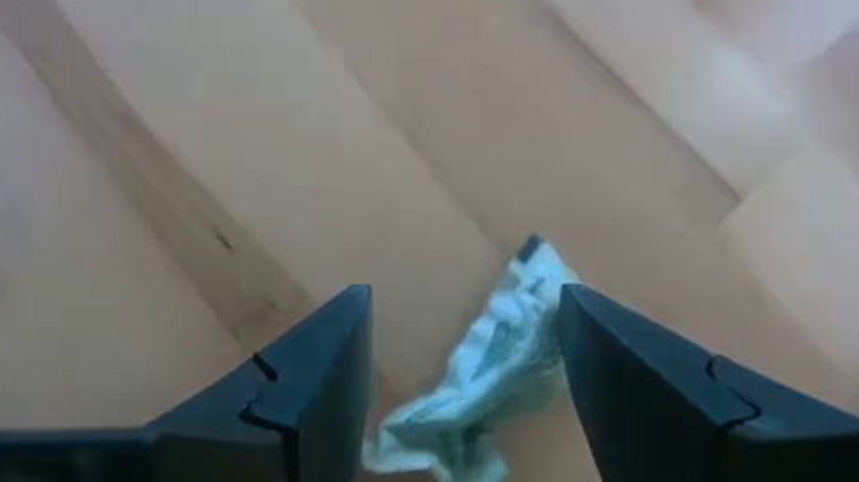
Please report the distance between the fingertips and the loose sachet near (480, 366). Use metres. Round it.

0.01 metres.

